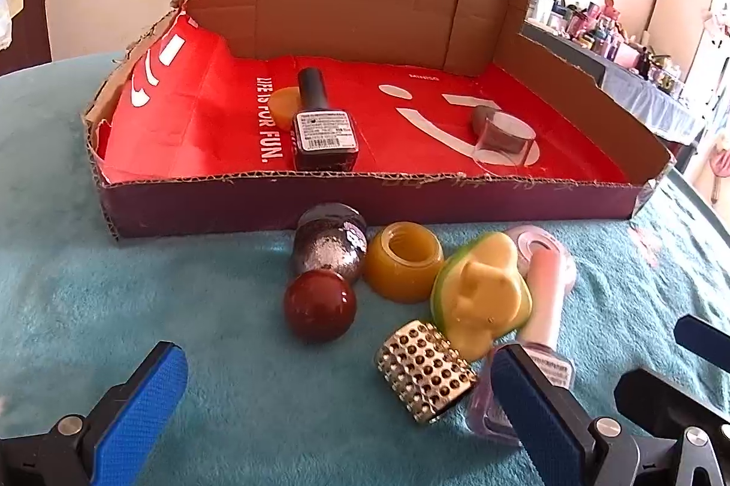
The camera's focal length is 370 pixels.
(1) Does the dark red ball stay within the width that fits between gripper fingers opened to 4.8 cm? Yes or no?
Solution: Yes
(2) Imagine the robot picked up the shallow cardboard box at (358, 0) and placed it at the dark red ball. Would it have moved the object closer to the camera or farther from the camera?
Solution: Closer
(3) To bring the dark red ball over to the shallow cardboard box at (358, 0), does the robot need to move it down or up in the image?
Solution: Up
